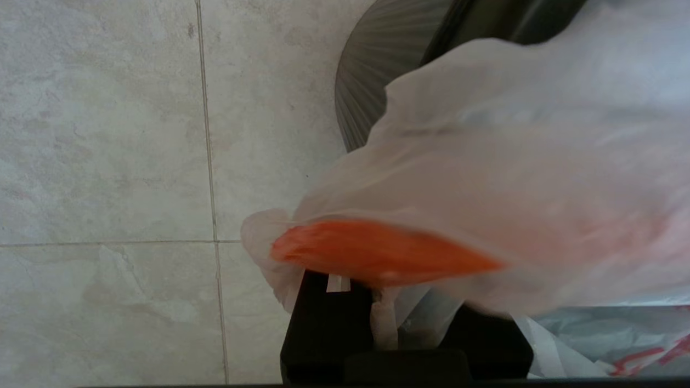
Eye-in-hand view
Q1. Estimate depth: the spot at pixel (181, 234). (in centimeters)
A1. 35.0 cm

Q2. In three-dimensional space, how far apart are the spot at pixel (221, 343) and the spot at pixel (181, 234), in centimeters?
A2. 15.2 cm

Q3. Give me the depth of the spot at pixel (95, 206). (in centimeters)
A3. 32.6 cm

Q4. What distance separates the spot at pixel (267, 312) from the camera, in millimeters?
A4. 403 mm

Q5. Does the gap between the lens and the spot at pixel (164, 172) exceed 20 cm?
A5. Yes

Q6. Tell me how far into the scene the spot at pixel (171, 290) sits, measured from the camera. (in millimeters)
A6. 374 mm

